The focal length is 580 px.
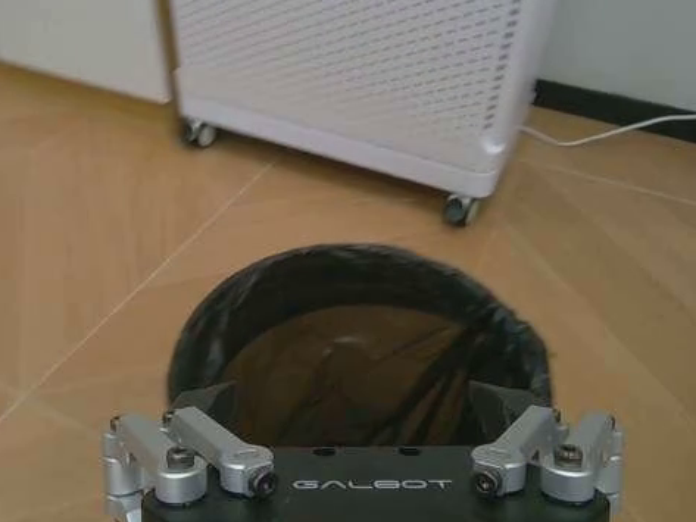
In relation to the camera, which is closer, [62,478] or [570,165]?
[62,478]

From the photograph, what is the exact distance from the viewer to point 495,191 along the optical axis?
0.995 m

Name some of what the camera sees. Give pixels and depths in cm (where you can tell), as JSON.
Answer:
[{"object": "appliance", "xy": [352, 22], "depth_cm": 79.3}, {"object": "trash bin", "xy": [359, 346]}]

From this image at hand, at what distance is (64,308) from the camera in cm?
72.3

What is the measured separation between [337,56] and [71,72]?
538 millimetres

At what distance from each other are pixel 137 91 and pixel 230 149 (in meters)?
0.189

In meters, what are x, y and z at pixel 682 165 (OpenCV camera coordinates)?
(0.619, -0.178, 1.101)

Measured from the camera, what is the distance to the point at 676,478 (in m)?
0.605

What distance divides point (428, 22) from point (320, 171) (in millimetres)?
334

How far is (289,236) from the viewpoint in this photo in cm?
86.7

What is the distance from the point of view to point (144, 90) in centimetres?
100.2

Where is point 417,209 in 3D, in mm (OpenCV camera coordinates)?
(110, -82, 943)

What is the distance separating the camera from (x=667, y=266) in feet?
2.855

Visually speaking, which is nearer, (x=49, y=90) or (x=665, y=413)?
(x=665, y=413)

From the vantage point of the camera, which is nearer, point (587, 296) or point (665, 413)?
point (665, 413)

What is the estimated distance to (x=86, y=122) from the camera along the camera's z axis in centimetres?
108.5

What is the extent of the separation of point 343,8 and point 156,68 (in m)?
0.362

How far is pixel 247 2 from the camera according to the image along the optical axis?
2.745 ft
